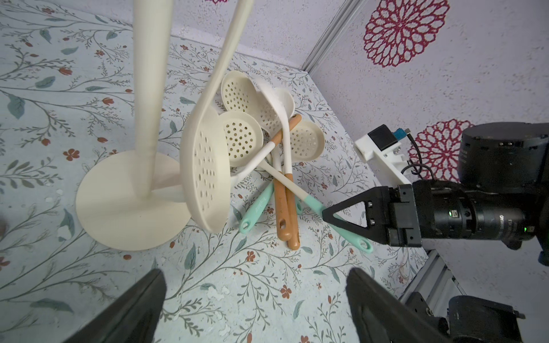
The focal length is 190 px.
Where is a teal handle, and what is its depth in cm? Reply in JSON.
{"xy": [254, 212], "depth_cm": 31.2}
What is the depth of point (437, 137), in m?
0.528
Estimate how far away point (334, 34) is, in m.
0.694
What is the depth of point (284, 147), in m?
0.383
